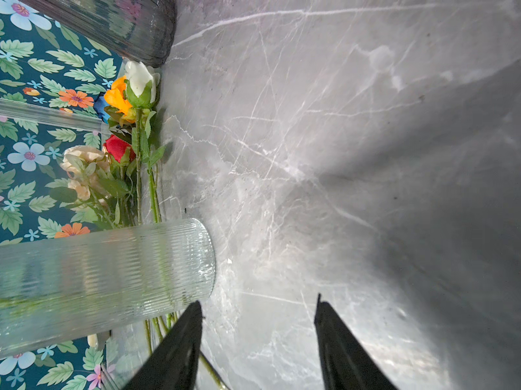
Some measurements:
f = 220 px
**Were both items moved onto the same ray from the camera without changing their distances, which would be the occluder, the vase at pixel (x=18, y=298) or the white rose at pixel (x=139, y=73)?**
the vase

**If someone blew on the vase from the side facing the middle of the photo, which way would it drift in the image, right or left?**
left

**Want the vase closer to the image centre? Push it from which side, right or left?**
left

